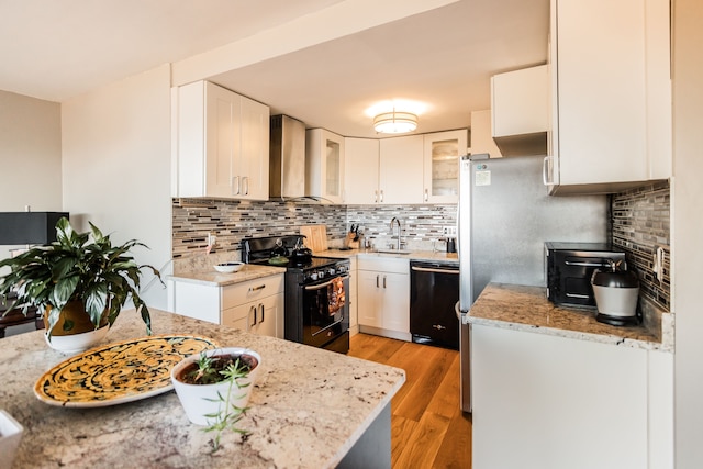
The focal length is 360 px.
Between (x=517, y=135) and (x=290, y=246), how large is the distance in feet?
7.81

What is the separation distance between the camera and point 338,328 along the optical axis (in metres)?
3.27

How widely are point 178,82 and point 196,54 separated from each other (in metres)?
0.27

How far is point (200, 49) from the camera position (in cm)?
238

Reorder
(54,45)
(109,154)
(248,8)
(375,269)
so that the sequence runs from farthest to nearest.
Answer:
(375,269) → (109,154) → (54,45) → (248,8)

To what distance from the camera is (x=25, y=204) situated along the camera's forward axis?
3.07 m

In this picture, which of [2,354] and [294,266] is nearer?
[2,354]

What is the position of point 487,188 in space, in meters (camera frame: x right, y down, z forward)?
(0.81, -0.27, 2.12)

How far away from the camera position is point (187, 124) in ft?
8.45

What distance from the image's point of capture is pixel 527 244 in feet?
6.68

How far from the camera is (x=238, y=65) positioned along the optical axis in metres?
2.25

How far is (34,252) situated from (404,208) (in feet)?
11.9

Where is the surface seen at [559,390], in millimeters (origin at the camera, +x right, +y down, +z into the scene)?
(785, 588, 1345)

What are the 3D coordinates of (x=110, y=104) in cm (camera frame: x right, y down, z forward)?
(-200, -107, 295)

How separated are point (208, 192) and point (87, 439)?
2024 mm

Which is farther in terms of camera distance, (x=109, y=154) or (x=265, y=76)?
(x=109, y=154)

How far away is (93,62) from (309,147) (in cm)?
190

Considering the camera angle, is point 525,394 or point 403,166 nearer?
point 525,394

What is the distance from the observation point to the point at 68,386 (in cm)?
83

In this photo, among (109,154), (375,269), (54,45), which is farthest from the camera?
(375,269)

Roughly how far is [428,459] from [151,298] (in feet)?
7.49

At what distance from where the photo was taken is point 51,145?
3.24m

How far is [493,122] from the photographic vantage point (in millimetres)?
2139
